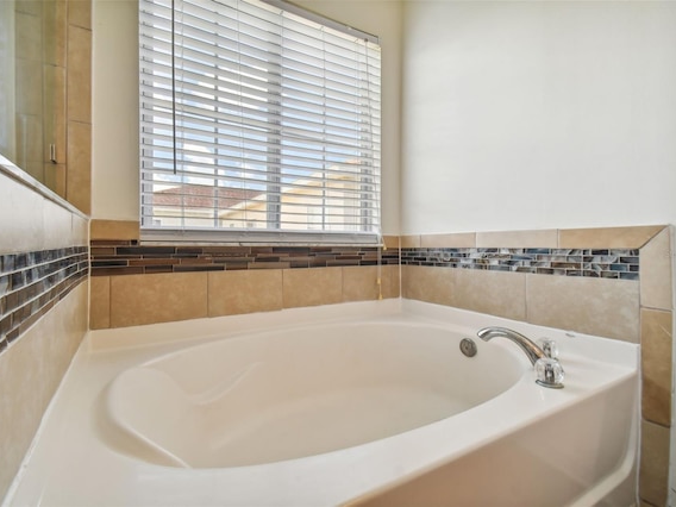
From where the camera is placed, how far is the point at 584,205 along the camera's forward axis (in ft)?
3.74

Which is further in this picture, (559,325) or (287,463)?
(559,325)

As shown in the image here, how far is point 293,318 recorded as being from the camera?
1587 mm

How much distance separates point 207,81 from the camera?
4.61 ft

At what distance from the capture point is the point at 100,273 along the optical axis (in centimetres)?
122

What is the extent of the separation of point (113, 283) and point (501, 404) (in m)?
1.33

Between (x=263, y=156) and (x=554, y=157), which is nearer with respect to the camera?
(x=554, y=157)

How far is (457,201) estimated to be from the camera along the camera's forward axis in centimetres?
158

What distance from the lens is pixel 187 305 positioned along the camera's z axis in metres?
1.36

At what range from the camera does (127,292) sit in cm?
126

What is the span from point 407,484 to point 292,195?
132 centimetres

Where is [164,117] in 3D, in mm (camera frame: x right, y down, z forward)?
(-706, -554, 1334)

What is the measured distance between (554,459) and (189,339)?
122cm

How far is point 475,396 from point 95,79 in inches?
74.6

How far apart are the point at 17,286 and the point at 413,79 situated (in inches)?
74.8

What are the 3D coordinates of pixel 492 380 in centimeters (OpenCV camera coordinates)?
(57, 47, 127)

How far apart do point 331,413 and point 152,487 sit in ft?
3.26

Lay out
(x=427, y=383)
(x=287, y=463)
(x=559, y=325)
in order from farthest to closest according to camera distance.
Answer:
(x=427, y=383) > (x=559, y=325) > (x=287, y=463)

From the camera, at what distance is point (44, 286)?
557 millimetres

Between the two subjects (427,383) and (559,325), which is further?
(427,383)

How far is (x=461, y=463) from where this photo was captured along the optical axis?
0.58m

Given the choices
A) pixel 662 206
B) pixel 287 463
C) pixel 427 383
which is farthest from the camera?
pixel 427 383

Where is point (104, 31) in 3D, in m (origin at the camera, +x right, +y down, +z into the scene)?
(-0.88, -0.84, 1.23)
